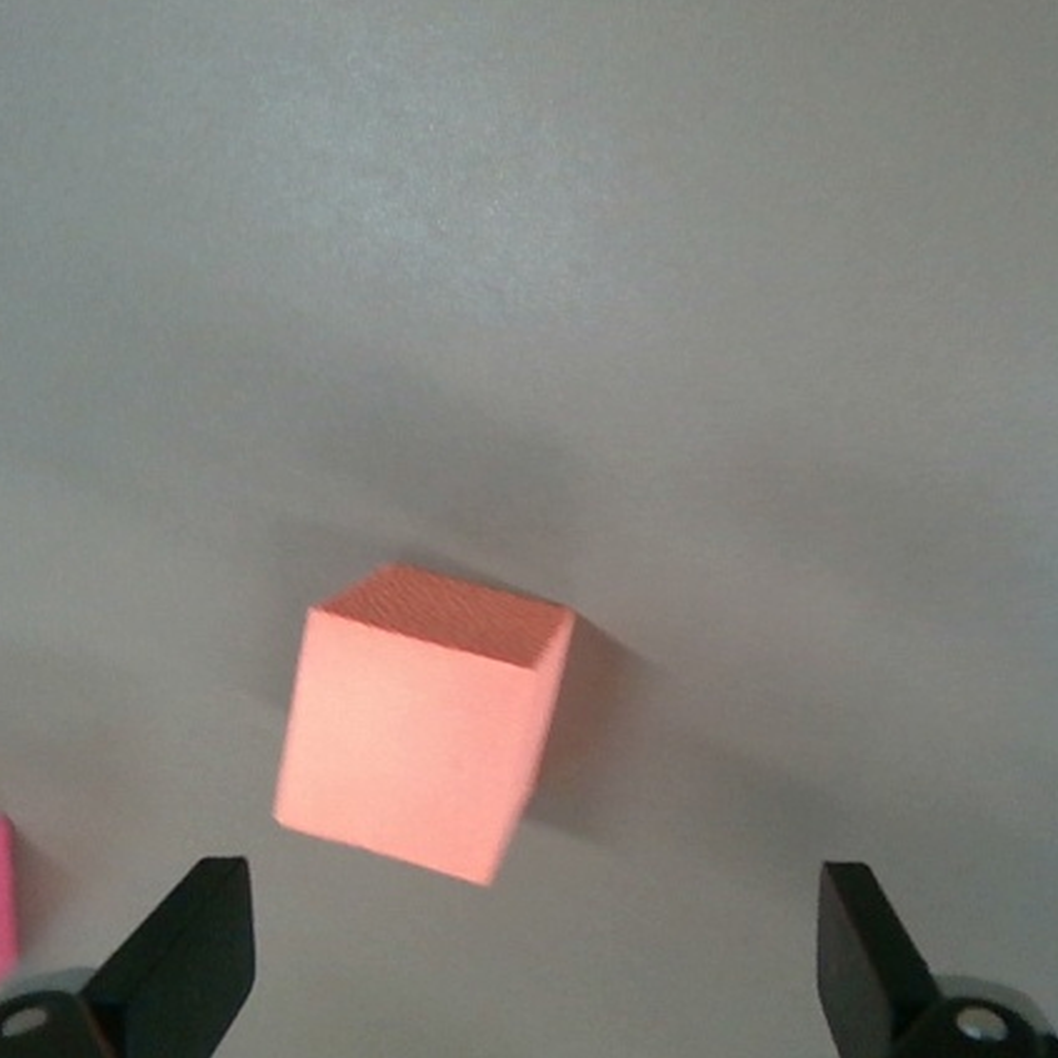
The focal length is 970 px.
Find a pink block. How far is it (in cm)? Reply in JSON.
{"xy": [428, 671], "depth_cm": 24.4}
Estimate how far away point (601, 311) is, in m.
0.279
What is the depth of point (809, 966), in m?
0.308
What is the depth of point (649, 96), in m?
0.266
